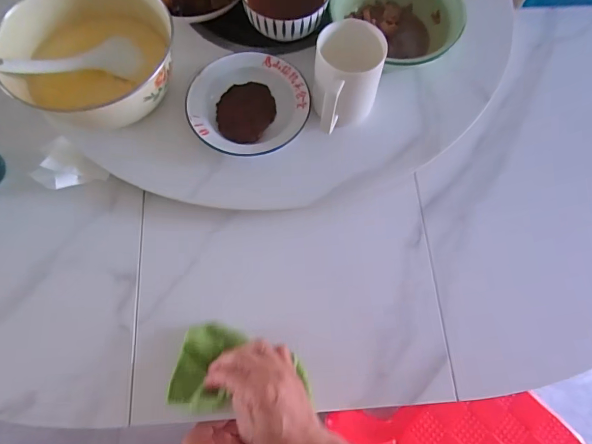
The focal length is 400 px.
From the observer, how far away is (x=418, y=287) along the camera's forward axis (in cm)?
48.8

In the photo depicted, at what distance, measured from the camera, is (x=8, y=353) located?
45.3 cm

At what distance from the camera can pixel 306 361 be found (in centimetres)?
47.1

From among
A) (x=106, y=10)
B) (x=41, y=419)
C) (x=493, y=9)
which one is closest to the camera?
(x=41, y=419)

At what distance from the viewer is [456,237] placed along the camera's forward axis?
0.51m

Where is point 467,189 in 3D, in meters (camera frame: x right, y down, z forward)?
(0.228, -0.043, 0.534)

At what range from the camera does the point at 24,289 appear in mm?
477

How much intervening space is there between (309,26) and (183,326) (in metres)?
0.41

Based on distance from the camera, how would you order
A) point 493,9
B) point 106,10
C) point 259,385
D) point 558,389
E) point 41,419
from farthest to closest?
point 558,389 → point 493,9 → point 106,10 → point 41,419 → point 259,385

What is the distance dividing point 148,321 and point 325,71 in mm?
353

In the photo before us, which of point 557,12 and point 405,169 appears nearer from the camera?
point 405,169

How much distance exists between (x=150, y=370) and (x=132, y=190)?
0.736 ft

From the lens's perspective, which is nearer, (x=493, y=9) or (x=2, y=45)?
(x=2, y=45)

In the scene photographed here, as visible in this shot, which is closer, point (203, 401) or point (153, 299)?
point (203, 401)

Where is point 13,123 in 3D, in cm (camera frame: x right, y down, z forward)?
(-38.8, -13.5, 55.0)

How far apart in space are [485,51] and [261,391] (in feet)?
1.79

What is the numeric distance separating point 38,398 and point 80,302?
108mm

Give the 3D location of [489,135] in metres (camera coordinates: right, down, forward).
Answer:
(0.269, -0.121, 0.557)

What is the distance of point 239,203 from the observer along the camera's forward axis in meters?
0.51

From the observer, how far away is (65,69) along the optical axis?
483 mm

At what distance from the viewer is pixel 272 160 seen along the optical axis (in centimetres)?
50.3

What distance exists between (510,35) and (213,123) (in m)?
0.45

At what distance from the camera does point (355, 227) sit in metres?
0.50
